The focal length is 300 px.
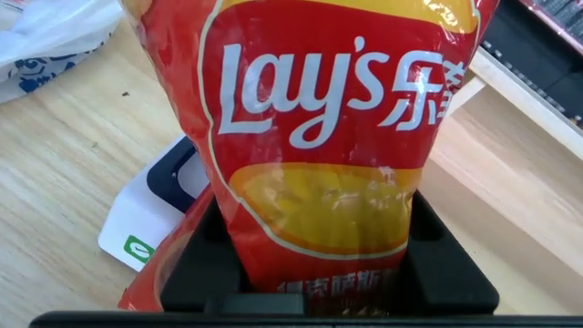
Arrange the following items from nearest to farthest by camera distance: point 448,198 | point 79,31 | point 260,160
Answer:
point 260,160 → point 79,31 → point 448,198

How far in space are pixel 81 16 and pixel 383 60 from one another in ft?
0.793

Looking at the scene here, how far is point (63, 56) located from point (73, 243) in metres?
0.160

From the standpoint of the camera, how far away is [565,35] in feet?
4.501

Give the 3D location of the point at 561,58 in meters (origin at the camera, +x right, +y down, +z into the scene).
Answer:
(1.403, -0.539, 1.511)

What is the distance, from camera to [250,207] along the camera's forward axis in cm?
6.8

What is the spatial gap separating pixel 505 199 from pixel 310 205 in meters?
0.611

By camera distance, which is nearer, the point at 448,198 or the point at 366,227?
the point at 366,227

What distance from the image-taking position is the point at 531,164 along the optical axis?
1.598ft

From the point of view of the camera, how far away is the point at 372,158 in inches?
2.53

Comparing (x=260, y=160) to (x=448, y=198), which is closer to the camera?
(x=260, y=160)

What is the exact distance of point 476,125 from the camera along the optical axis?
1.567 feet

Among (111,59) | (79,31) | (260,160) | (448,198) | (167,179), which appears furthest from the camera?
(448,198)

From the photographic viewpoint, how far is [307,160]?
63 mm

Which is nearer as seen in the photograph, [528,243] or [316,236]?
[316,236]

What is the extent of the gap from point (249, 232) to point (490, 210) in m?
0.600

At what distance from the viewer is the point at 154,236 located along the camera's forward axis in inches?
6.01

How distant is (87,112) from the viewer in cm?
23.6

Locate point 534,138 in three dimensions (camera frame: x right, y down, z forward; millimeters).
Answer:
(388, -39, 464)

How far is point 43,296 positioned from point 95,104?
5.96 inches

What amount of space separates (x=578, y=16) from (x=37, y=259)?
6.428 feet

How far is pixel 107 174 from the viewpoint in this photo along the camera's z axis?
214 mm

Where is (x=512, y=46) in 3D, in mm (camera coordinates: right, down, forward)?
(1187, -620, 1560)
